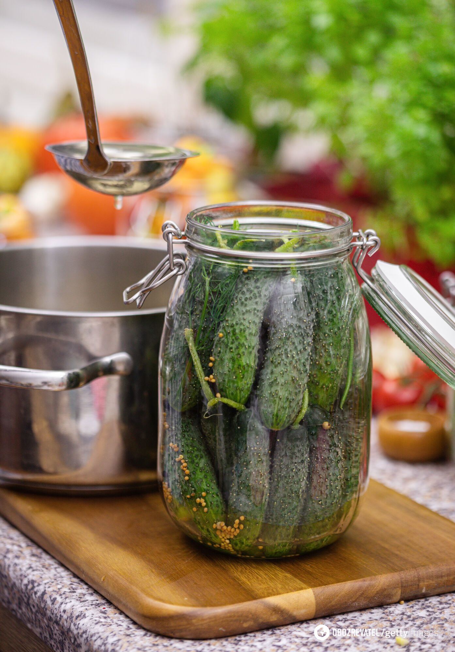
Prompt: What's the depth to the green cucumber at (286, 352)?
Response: 25.6 in

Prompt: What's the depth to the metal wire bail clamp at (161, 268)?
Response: 27.2 in

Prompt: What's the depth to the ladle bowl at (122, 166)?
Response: 29.4 in

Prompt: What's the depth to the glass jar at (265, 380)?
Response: 25.6 in

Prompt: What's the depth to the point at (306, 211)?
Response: 28.9 in

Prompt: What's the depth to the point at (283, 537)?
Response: 26.5 in

